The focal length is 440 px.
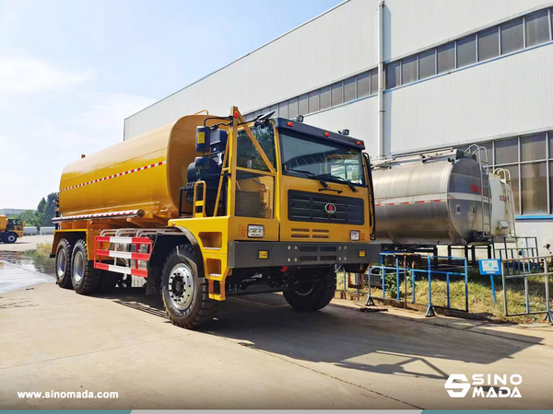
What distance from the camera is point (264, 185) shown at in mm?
6488

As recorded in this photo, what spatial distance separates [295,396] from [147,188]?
569cm

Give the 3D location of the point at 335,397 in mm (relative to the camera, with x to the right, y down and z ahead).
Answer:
(558, 1825, 4172)

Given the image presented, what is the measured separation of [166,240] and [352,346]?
3.58 metres

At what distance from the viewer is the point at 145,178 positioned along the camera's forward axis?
8789 mm

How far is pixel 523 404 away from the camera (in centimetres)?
411

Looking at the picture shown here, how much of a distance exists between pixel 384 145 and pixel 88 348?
16956 millimetres

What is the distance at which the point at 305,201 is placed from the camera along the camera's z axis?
6691 millimetres

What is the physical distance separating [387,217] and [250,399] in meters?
9.18

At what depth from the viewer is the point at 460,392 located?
4.39 meters

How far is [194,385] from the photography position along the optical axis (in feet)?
14.6

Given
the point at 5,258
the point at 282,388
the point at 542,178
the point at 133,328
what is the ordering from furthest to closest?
1. the point at 5,258
2. the point at 542,178
3. the point at 133,328
4. the point at 282,388

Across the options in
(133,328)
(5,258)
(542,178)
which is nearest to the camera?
(133,328)

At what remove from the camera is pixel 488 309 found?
345 inches

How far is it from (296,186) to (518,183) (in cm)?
1315

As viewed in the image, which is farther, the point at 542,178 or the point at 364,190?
the point at 542,178

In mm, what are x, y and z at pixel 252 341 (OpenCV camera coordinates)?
(-353, 1950, 6312)

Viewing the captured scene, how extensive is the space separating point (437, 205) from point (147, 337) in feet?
25.7

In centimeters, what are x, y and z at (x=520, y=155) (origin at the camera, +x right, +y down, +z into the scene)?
(897, -192, 1609)

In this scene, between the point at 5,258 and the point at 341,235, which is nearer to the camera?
the point at 341,235

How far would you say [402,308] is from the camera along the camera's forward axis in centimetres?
938

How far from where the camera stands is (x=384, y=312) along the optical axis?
8.96 m
